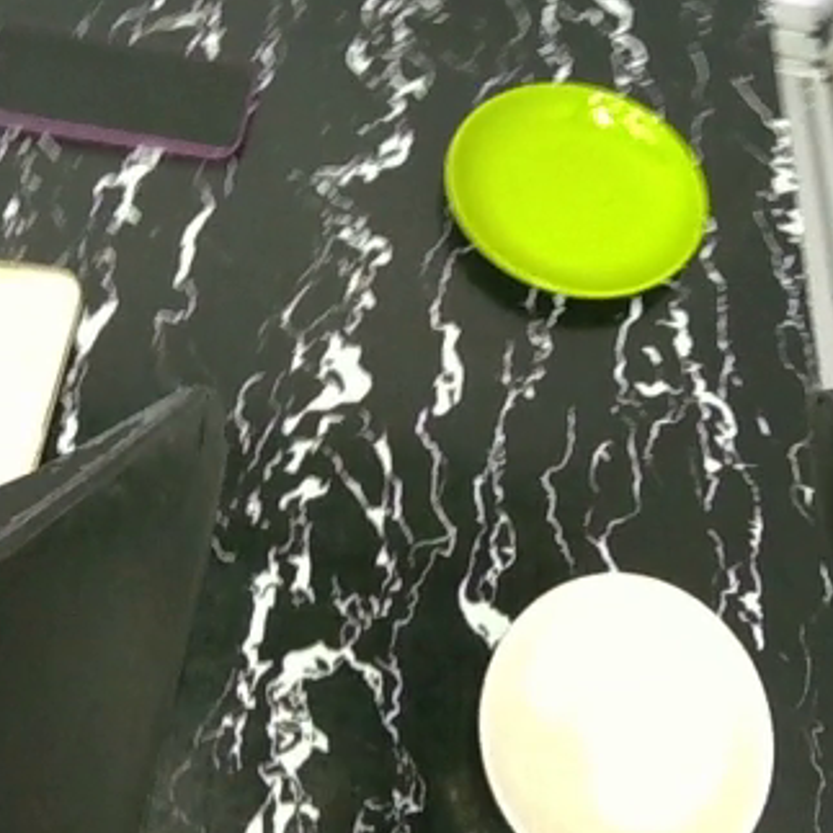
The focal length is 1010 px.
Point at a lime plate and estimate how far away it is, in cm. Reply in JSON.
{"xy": [576, 189], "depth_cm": 58.8}
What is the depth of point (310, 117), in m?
0.592
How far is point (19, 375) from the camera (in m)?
0.475
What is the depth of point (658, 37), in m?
0.684
